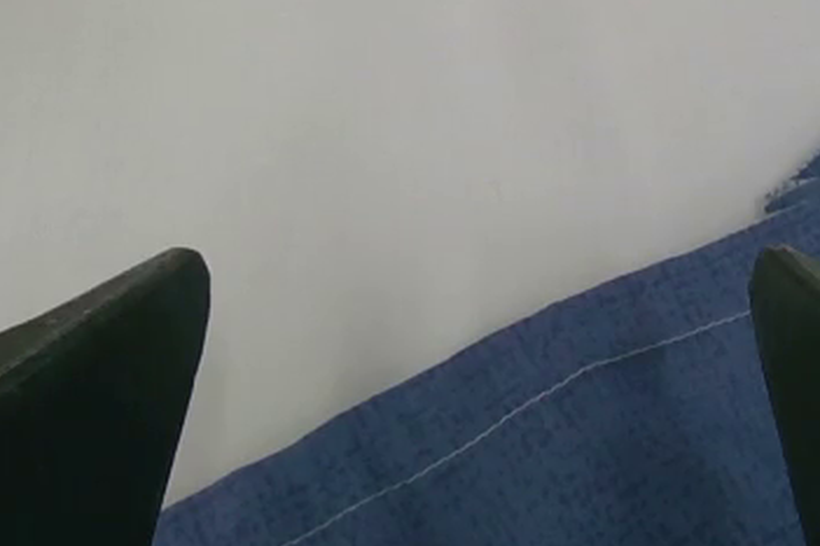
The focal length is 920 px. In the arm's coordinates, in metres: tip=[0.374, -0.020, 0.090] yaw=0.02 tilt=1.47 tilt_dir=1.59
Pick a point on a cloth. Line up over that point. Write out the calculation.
Cloth: pixel (552, 519)
Spot straight below the gripper: (487, 416)
Error right in the image ~ 0.014 m
Error up in the image ~ -0.022 m
Image right, in the arm's axes = (cos(yaw), sin(yaw)) = (cos(0.02), sin(0.02)) = (1.000, 0.020)
Image up, in the arm's axes = (-sin(yaw), cos(yaw)) = (-0.020, 1.000)
Move = error right * image right + error up * image up = 0.014 * (1.000, 0.020) + (-0.022) * (-0.020, 1.000) = (0.014, -0.022) m
New position = tip + move = (0.374, -0.020) + (0.014, -0.022) = (0.388, -0.042) m
Distance to move = sqrt(0.014**2 + (-0.022)**2) = 0.026 m
Lined up to begin with (within 0.02 m)? 0.026 >= 0.02, so no
